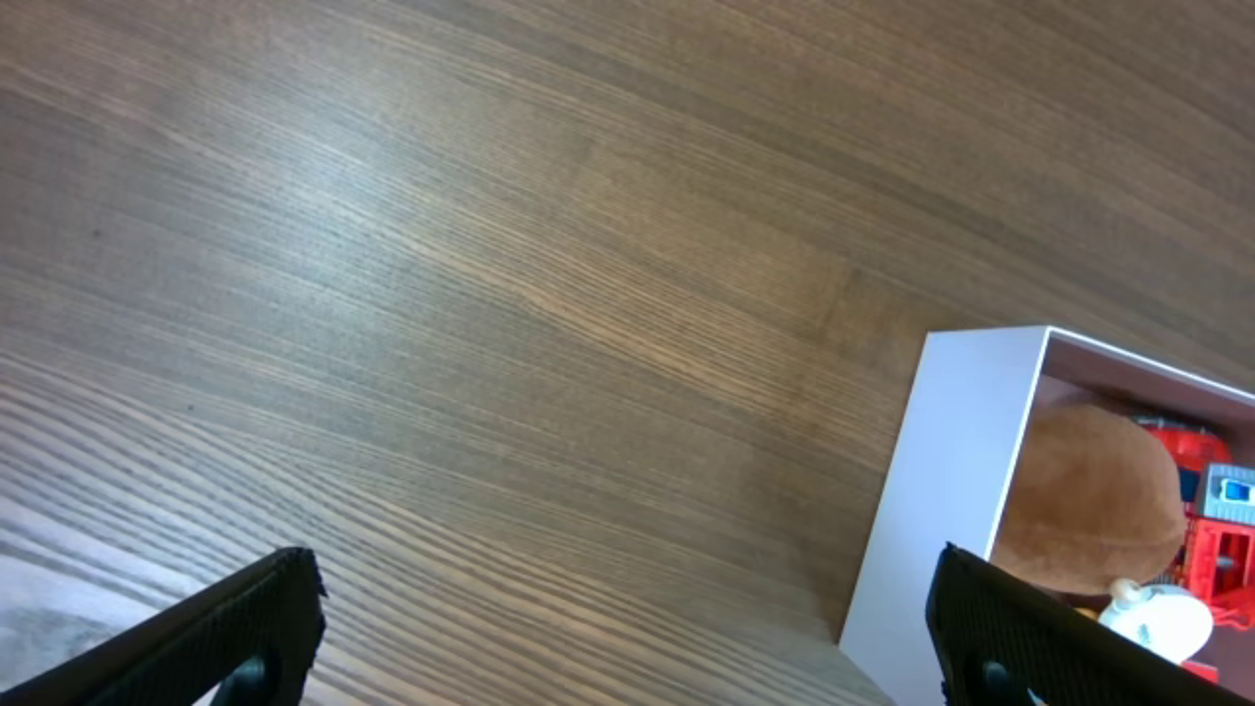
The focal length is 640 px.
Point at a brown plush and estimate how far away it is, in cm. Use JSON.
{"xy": [1091, 532], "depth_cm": 29.5}
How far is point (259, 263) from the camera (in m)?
0.324
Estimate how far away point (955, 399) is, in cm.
32.8
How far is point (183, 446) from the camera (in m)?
0.318
